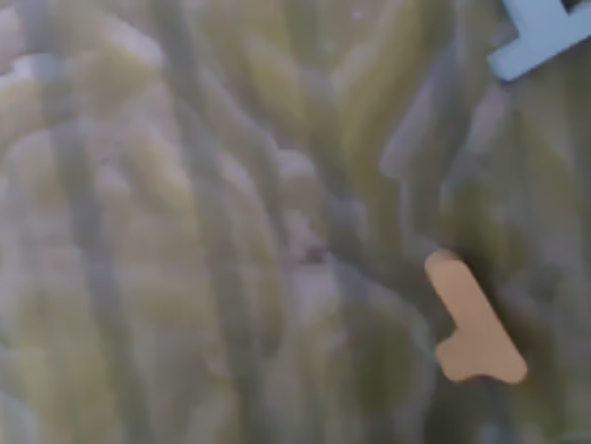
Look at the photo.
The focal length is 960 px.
Question: how far is it the green marbled mat @ column 122, row 287 to the spot at column 408, row 45
Answer: about 11.9 cm

Question: how far is it the spot at column 553, row 82 to the spot at column 510, row 316
Answer: about 7.7 cm

Question: how far is it the spot at column 148, row 385 to the spot at column 587, row 346
Answer: about 14.6 cm

Question: how far is it the spot at column 229, row 223 to the spot at column 564, row 244
Answer: about 10.8 cm

Question: How far does the camera sit from the green marbled mat @ column 122, row 287?
Answer: about 31.2 cm

Question: What is the distance between the camera and the spot at column 408, row 45?
Answer: about 29.7 cm

Question: Where along the depth axis is the spot at column 229, row 223, counting from the camera?
Answer: about 30.9 cm

Question: how far away is the spot at column 148, row 385 from the camera in this shot
Answer: about 32.0 cm

